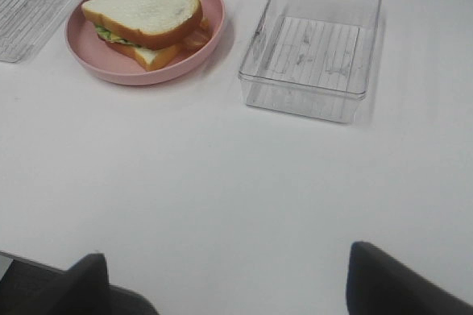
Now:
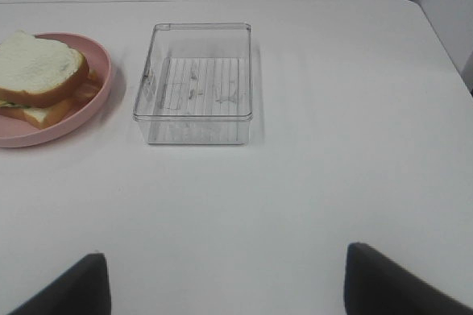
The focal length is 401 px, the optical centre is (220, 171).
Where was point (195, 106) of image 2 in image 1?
[302, 73]
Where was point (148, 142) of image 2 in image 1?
[246, 103]
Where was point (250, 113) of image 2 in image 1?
[363, 93]
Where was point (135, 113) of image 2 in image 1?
[241, 71]
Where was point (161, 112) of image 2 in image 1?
[265, 73]
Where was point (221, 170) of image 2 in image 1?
[317, 147]
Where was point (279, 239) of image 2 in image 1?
[364, 233]
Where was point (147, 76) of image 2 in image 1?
[258, 33]
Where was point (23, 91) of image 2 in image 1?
[138, 30]
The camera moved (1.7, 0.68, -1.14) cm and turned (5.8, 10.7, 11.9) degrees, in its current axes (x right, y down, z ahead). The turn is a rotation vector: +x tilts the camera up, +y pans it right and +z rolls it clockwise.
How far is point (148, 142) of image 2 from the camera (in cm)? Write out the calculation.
Match in image 1: (246, 103)
Lens distortion: small
Corrected for the turn = (246, 103) rotated by (-5.8, -10.7, -11.9) degrees = (161, 148)
Shift in x = 161 - 148 = 13 px
Pixels from centre = 161 - 220 = -59 px
Depth = (focal length × move right - pixels from centre × move ahead) / shift = (401 × 1.7 - (-59) × (-1.14)) / 13 = (681.7 - 67.26) / 13 = 614.44 / 13 = 47.3 cm
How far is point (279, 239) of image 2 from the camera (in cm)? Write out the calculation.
Match in image 1: (364, 233)
Lens distortion: small
Corrected for the turn = (364, 233) rotated by (-5.8, -10.7, -11.9) degrees = (299, 248)
Shift in x = 299 - 279 = 20 px
Pixels from centre = 299 - 220 = 79 px
Depth = (focal length × move right - pixels from centre × move ahead) / shift = (401 × 1.7 - 79 × (-1.14)) / 20 = (681.7 - (-90.06)) / 20 = 771.76 / 20 = 38.6 cm
